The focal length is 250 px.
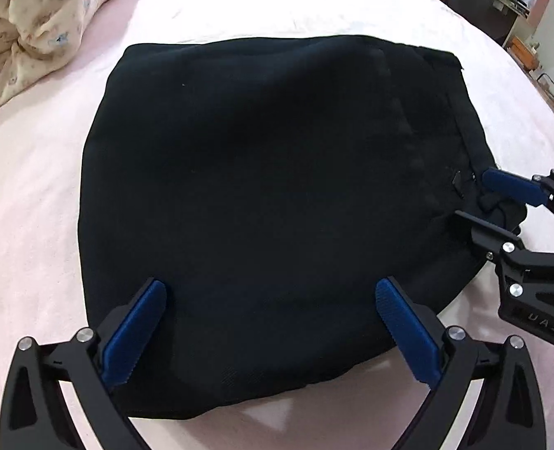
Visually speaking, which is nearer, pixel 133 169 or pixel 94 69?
pixel 133 169

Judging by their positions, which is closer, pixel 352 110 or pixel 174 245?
pixel 174 245

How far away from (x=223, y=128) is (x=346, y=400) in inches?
6.52

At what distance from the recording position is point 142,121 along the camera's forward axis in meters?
0.124

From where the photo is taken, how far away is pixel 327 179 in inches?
5.10

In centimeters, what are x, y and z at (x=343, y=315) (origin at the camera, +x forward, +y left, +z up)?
(11.2, -3.2, -4.3)

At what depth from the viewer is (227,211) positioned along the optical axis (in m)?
0.122

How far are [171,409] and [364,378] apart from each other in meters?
0.104

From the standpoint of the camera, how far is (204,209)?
12.2 centimetres

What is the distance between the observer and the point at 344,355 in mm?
107

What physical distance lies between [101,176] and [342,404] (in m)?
0.186

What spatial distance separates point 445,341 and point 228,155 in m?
0.128

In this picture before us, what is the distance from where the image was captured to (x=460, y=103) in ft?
0.525

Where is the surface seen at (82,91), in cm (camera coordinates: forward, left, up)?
(19.7, 22.4, 15.1)

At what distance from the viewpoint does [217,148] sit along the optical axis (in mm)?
128

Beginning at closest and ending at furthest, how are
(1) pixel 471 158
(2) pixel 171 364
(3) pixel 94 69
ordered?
(2) pixel 171 364, (1) pixel 471 158, (3) pixel 94 69

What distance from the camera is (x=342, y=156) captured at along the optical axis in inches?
5.24

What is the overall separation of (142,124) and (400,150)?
155mm

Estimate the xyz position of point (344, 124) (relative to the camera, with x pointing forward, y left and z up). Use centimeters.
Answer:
(13.8, -4.0, 5.9)

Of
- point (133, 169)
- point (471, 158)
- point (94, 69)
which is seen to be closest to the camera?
point (133, 169)

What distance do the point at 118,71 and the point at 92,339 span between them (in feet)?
0.598

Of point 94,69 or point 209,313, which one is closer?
point 209,313

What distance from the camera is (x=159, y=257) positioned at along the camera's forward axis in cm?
11.4
